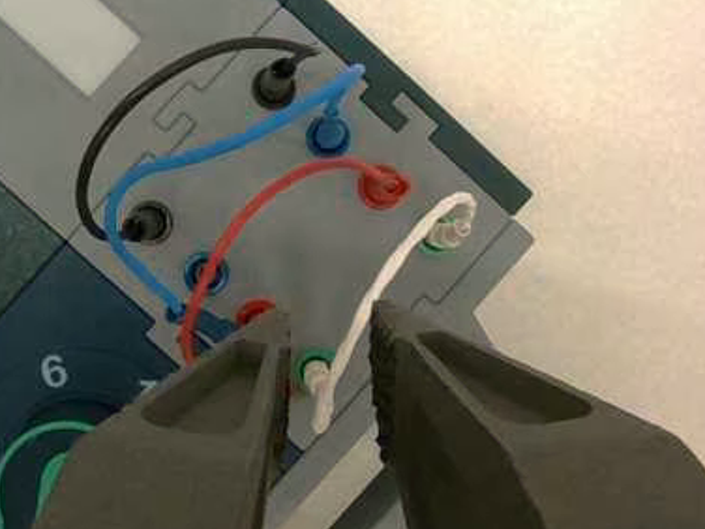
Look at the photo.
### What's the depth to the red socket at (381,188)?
Estimated at 0.244m.

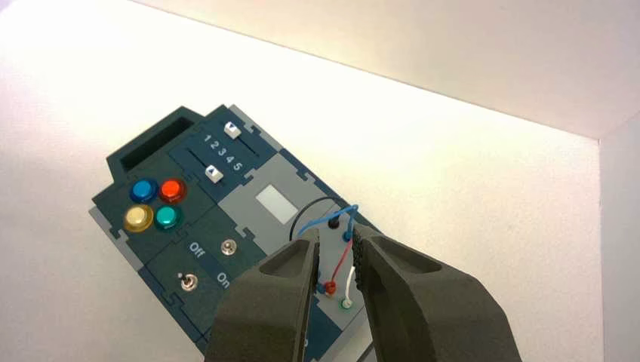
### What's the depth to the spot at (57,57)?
Estimated at 0.577m.

